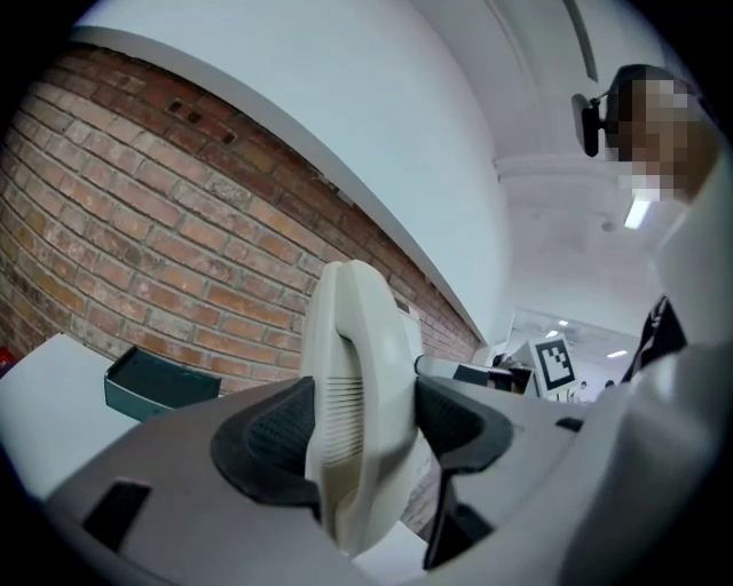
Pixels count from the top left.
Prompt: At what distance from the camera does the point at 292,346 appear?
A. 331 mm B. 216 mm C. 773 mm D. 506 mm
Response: D. 506 mm

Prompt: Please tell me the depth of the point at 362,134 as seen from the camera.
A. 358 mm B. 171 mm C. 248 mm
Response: A. 358 mm

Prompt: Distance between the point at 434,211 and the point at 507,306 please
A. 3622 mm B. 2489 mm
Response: B. 2489 mm

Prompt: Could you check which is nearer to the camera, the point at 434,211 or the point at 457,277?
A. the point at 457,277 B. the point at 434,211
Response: B. the point at 434,211

